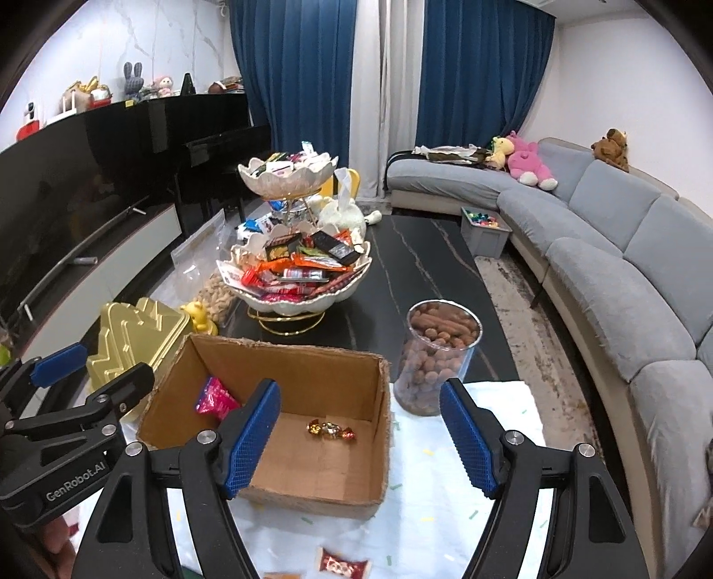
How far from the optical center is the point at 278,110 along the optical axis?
6.366 ft

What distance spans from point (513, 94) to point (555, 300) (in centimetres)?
206.2

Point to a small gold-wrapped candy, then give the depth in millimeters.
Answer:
(330, 430), 324 millimeters

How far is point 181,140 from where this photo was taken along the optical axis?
4.292ft

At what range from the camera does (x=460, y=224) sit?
1.74 m

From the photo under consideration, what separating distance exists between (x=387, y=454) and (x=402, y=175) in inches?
68.31

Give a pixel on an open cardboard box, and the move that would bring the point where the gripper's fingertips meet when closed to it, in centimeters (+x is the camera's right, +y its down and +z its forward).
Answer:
[290, 365], offset (-7.8, 2.8, 15.7)

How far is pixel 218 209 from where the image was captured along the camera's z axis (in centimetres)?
184.1

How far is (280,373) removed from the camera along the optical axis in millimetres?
298

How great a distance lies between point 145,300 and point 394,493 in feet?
1.46

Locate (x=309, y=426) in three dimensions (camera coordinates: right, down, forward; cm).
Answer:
(-6.7, 15.5, 32.8)

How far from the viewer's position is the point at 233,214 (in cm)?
201.3

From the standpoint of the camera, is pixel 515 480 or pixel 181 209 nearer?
pixel 515 480

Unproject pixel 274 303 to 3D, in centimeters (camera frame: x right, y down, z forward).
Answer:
(-12.9, -0.4, 39.7)

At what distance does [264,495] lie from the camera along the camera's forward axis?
18.7 cm

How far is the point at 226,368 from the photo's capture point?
30.4cm

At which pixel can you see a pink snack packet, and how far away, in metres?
(216, 397), 0.306 metres

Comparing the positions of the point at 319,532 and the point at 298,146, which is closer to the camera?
the point at 319,532

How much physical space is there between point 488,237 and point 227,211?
1.99 meters

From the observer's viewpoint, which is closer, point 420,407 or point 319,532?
point 319,532
